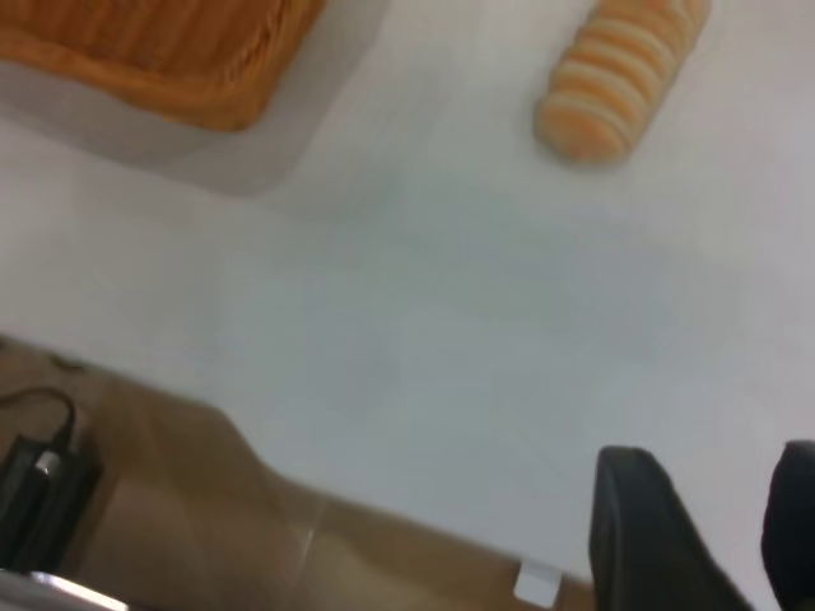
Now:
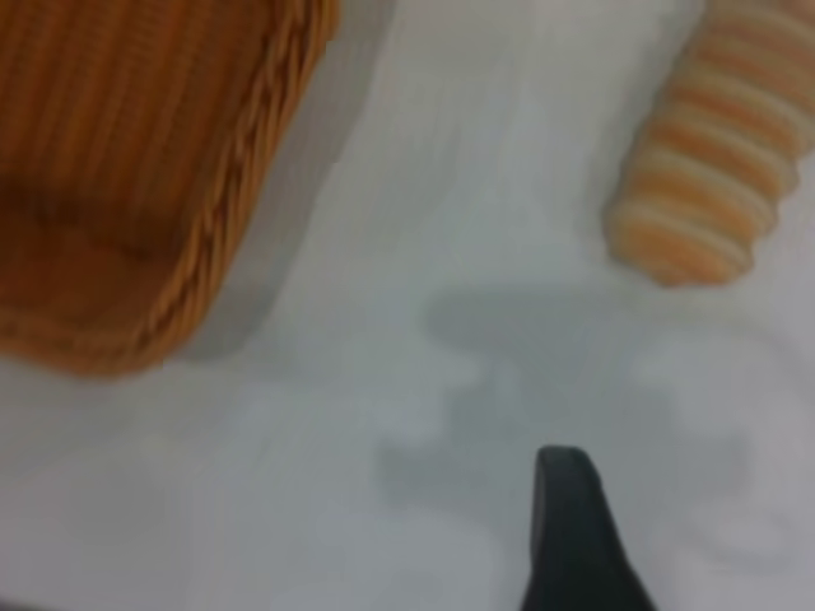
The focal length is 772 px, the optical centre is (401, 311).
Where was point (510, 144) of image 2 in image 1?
[471, 73]
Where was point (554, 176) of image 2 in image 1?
[501, 95]
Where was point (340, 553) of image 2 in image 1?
[323, 337]
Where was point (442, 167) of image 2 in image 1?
[422, 84]
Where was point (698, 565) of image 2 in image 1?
[599, 367]
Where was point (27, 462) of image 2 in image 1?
[94, 253]
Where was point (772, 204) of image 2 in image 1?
[646, 100]
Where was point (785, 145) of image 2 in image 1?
[653, 63]
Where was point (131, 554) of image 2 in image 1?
[161, 325]
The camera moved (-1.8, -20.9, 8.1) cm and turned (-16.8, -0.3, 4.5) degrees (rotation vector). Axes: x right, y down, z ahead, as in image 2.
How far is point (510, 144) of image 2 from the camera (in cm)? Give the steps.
Match in image 1: (471, 73)
Lens distortion: small
With the camera's turn undone = (471, 73) rotated by (16.8, 0.3, -4.5) degrees = (454, -214)
Parallax in y = -214 − 144 = -358 px
Pixels from centre = -214 − 311 = -525 px
Depth = (focal length × move down − pixels from centre × move ahead) / parallax = (772 × (-20.9) − (-525) × 8.1) / (-358) = (-16134.8 − (-4252.5)) / (-358) = -11882.3 / (-358) = 33.2 cm
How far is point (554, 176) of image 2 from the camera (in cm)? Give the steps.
Match in image 1: (501, 95)
Lens distortion: small
With the camera's turn undone = (501, 95) rotated by (16.8, 0.3, -4.5) degrees = (490, -189)
Parallax in y = -189 − 176 = -365 px
Pixels from centre = -189 − 311 = -500 px
Depth = (focal length × move down − pixels from centre × move ahead) / parallax = (772 × (-20.9) − (-500) × 8.1) / (-365) = (-16134.8 − (-4050)) / (-365) = -12084.8 / (-365) = 33.1 cm
